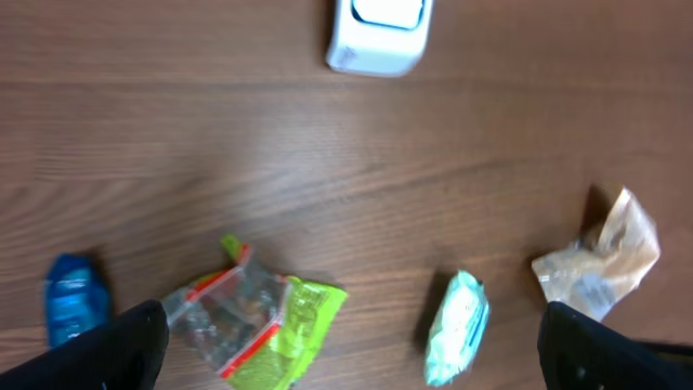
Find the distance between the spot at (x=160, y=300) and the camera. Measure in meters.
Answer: 0.332
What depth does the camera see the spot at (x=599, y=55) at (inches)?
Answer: 19.2
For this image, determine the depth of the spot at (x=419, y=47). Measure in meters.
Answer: 0.343
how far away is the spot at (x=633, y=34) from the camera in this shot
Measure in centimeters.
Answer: 50.7
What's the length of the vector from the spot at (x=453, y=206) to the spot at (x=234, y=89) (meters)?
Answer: 0.276
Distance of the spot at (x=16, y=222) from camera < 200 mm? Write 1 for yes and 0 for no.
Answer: 0
